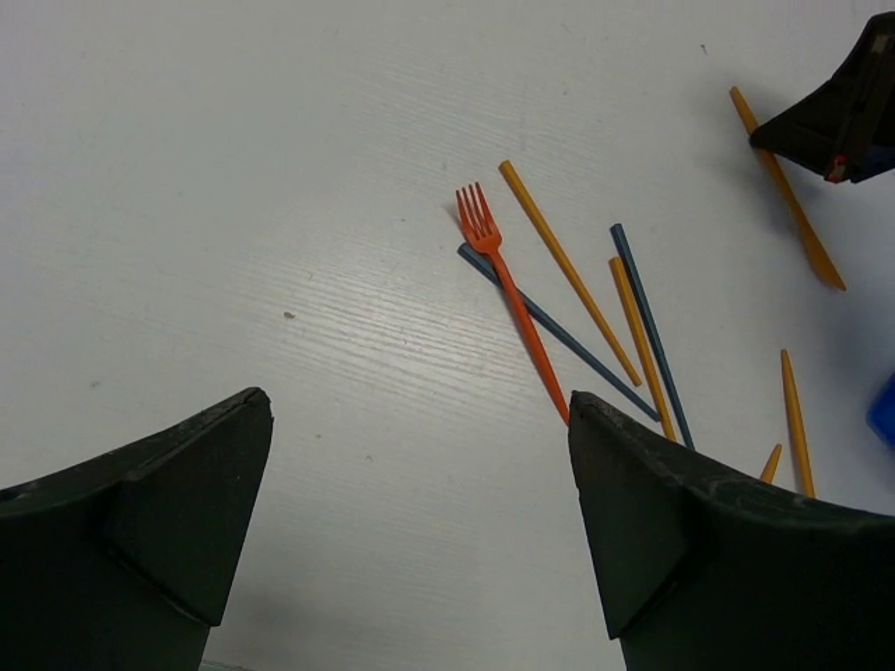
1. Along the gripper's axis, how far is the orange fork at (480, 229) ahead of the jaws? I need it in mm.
About 222 millimetres.
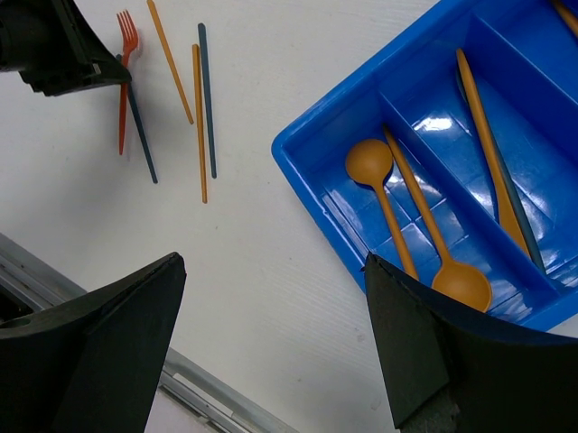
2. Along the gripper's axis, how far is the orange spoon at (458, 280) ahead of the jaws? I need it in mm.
About 53 millimetres.
